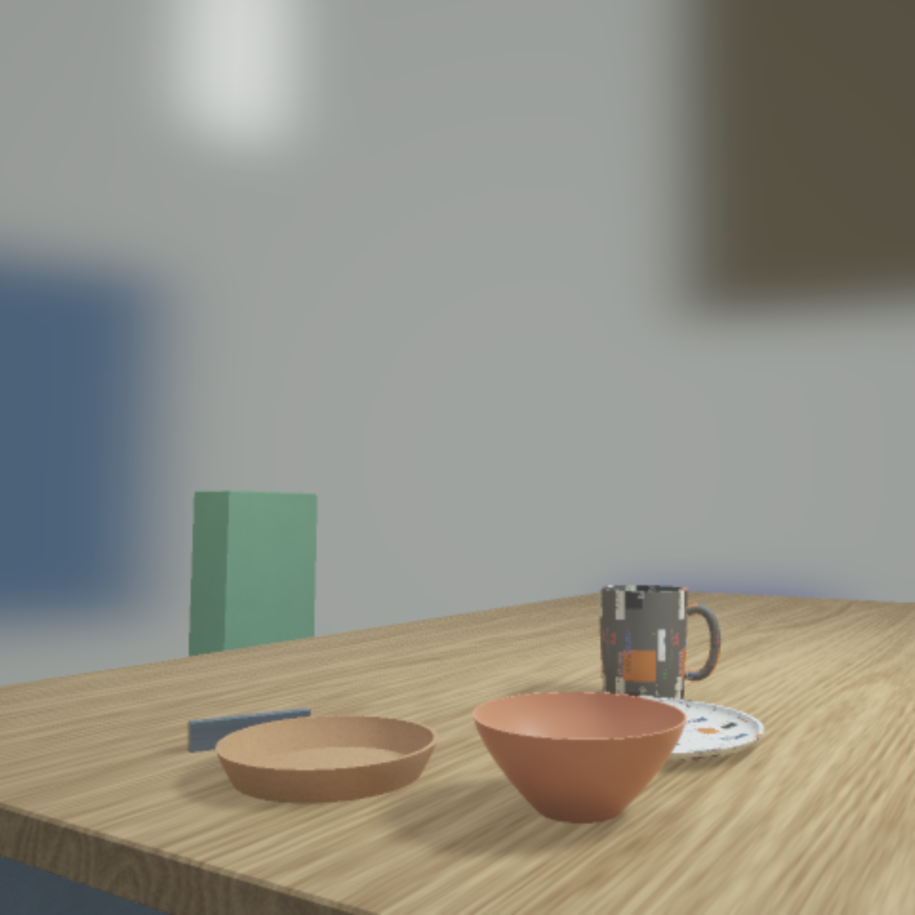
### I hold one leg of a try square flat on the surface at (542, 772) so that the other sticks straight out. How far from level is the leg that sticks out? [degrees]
34

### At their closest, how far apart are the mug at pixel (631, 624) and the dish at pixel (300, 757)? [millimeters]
231

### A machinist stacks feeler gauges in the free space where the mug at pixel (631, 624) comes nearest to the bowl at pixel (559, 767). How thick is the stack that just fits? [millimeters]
219

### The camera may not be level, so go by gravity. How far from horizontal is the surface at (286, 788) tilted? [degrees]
63

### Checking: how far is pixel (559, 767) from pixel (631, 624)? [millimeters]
340

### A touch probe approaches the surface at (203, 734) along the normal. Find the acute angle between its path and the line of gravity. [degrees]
90

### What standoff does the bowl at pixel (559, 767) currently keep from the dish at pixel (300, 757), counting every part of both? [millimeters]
50

